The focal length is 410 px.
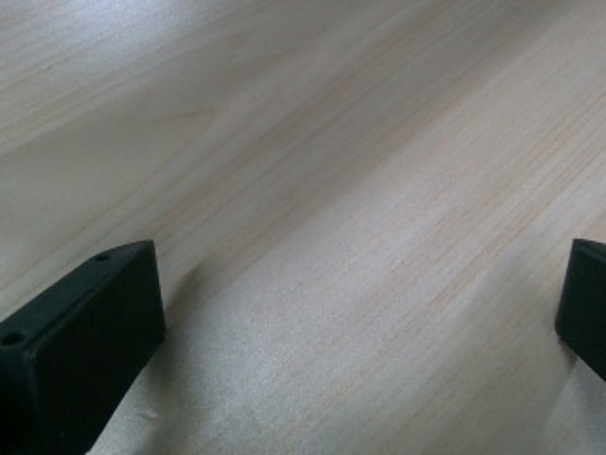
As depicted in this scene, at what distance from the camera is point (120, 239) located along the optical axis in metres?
0.144

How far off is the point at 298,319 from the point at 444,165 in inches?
3.10

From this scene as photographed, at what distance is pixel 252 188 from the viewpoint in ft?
0.492

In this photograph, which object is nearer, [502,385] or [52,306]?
[52,306]

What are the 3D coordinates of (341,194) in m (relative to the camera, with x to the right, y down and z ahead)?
(0.014, -0.012, 0.148)

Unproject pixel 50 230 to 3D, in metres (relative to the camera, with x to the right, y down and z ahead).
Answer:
(-0.088, 0.001, 0.145)

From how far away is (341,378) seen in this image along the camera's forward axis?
123mm

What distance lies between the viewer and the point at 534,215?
5.65 inches

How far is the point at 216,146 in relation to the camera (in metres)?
0.158

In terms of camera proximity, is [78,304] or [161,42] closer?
[78,304]

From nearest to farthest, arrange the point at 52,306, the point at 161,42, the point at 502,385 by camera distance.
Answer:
the point at 52,306 < the point at 502,385 < the point at 161,42

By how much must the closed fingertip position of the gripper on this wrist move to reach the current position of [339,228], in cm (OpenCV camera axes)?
(-0.1, -0.6, 3.1)

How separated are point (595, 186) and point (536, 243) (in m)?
0.036

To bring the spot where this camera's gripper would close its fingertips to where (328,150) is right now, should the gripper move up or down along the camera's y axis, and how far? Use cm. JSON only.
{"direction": "up", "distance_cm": 3.6}

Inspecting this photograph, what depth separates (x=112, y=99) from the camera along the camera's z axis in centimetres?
16.9

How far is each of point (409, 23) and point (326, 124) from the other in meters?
0.070

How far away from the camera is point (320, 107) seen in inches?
6.48

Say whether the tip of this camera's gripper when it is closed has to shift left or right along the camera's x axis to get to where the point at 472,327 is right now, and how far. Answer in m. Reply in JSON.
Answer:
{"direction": "right", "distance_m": 0.039}

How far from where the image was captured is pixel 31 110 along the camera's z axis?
167 mm

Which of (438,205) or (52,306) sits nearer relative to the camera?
(52,306)

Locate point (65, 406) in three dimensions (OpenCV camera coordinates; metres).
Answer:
(-0.039, 0.029, 0.068)

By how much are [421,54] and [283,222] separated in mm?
100

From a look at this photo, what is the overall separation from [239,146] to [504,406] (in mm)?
125

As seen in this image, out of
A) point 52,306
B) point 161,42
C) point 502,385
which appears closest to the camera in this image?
point 52,306

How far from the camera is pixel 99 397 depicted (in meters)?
0.076

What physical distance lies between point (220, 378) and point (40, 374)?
67mm

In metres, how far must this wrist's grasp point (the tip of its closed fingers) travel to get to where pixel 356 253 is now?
0.027
